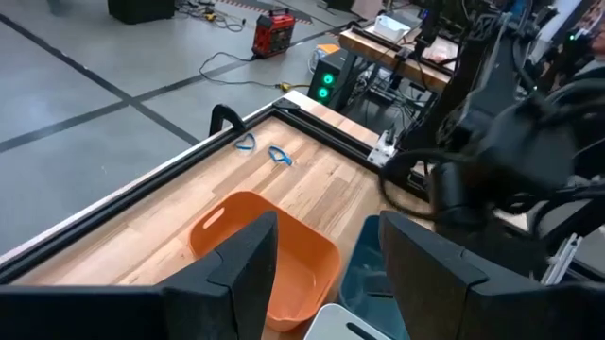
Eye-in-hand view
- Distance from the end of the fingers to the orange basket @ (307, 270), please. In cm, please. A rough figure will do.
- 43 cm
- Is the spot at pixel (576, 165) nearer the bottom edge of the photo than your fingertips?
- no
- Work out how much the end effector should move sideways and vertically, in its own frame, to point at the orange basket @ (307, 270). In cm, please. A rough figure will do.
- left by 1 cm, down by 28 cm
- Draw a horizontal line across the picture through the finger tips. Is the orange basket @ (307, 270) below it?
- yes
